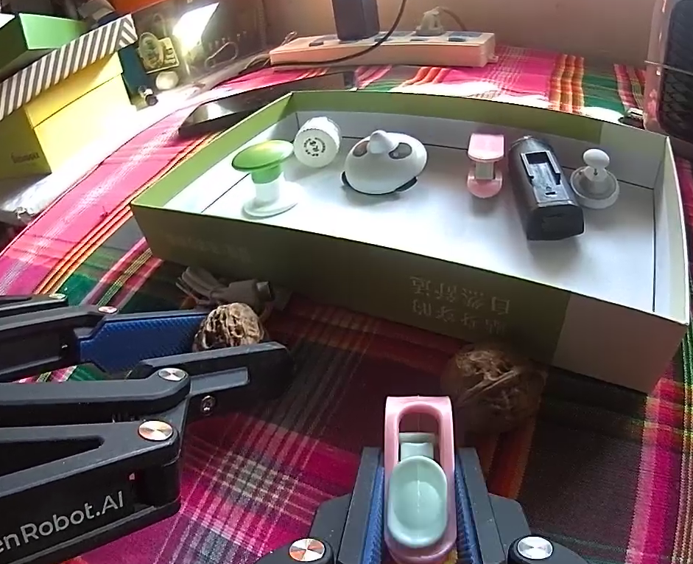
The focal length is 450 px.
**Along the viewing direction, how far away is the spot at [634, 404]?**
Close to 12.4 cm.

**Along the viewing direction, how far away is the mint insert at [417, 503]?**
Close to 9.5 cm.

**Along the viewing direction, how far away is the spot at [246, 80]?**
Close to 51.2 cm.

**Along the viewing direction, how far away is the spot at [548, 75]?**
Close to 38.4 cm.

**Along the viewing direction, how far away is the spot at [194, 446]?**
Close to 14.5 cm.

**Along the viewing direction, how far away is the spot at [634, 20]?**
Close to 40.2 cm.

